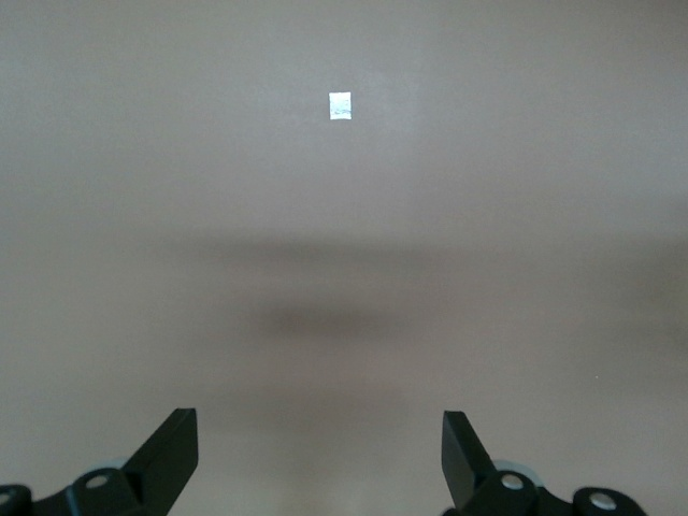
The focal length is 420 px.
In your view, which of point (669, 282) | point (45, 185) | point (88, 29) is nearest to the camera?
point (88, 29)

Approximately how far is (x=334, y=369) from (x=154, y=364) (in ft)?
0.786

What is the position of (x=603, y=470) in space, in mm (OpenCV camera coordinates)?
(379, 307, 610)

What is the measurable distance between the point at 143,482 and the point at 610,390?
0.641 m

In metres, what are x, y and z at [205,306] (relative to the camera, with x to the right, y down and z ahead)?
(-0.181, 0.057, 0.532)

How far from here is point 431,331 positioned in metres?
0.549

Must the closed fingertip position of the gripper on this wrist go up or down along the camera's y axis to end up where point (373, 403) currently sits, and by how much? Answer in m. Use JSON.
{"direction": "down", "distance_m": 0.132}

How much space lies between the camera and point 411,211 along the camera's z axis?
1.671ft

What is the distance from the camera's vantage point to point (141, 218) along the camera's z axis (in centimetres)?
50.3

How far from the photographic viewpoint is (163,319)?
0.535 metres

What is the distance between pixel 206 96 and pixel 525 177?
38.7 centimetres

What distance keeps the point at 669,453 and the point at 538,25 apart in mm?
620

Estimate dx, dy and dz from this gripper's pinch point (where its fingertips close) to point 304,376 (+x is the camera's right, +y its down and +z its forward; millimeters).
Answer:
(-47, 91, 395)

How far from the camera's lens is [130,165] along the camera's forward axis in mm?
487

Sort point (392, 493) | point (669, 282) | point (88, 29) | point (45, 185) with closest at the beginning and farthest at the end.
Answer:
point (88, 29) → point (45, 185) → point (669, 282) → point (392, 493)

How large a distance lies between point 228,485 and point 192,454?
530 millimetres

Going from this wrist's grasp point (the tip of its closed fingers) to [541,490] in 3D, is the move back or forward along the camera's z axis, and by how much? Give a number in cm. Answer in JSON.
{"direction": "back", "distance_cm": 5.9}

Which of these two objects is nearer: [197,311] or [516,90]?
[516,90]

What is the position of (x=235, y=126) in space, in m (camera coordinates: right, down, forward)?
(-0.129, -0.158, 0.480)

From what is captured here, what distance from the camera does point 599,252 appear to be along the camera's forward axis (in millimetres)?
530

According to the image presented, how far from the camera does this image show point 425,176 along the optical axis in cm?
50.0

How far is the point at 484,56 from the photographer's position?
1.540 feet

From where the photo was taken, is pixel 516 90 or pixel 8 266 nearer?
pixel 516 90

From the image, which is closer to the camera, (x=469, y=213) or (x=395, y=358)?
(x=469, y=213)

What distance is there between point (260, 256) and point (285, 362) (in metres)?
0.148

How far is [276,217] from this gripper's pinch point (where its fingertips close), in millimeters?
370

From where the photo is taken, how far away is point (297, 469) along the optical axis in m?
0.595
